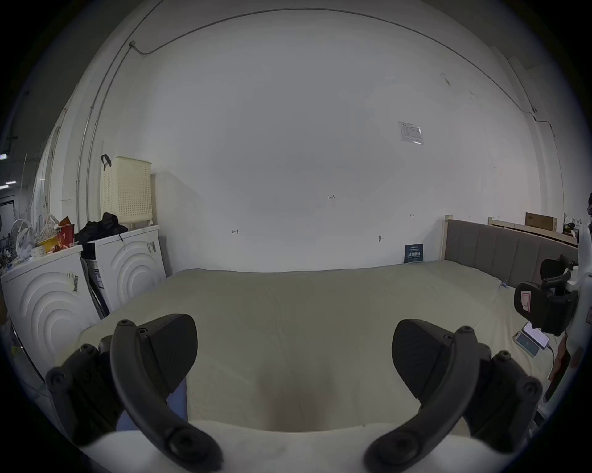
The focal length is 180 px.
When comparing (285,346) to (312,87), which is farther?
(312,87)

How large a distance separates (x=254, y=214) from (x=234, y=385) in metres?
0.957

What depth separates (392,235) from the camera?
111.2 centimetres

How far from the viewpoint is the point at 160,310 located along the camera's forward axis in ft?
1.899

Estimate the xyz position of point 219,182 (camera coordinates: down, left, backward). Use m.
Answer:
(-0.369, 0.518, -1.075)

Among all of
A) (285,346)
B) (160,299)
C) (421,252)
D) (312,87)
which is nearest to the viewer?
(285,346)

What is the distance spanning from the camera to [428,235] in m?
1.104

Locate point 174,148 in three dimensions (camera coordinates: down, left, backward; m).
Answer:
(-0.691, 0.951, -1.029)

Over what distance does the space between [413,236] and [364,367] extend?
3.573 ft

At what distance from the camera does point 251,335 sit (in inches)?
19.57

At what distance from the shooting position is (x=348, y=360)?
14.85 inches

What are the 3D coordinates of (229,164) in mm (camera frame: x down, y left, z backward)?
(-488, 448, -1054)

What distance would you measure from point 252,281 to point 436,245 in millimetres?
1398

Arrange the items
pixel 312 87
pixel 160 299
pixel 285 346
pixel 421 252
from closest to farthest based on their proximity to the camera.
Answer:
pixel 285 346 → pixel 160 299 → pixel 312 87 → pixel 421 252

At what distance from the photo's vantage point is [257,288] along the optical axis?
2.841ft

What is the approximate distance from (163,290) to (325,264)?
1.014m

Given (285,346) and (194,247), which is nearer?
(285,346)

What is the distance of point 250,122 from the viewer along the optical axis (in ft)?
3.289

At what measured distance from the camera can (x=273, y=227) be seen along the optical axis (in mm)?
1116

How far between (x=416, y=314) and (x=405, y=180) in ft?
3.070

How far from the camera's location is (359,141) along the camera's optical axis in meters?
1.014

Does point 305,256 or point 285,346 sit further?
point 305,256

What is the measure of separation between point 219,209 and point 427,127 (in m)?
1.728
